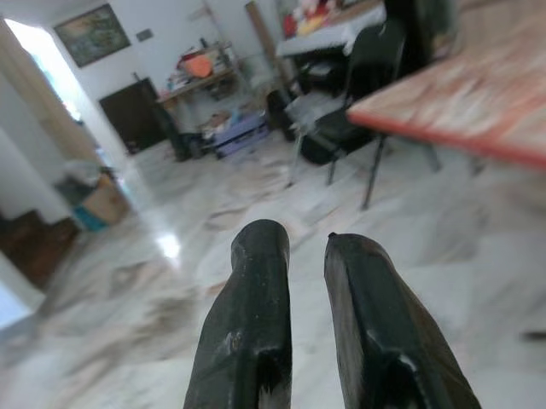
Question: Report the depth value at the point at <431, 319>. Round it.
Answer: 7 centimeters or so.

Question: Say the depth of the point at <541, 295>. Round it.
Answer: About 101 centimeters.

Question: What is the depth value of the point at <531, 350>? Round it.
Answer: That's 88 centimeters.

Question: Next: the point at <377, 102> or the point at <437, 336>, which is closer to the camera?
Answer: The point at <437, 336> is the nearer one.

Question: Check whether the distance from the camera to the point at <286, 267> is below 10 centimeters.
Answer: Yes.

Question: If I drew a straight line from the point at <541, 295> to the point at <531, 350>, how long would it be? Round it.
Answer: roughly 21 centimeters

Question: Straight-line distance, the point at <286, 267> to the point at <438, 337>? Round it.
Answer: 3 centimeters

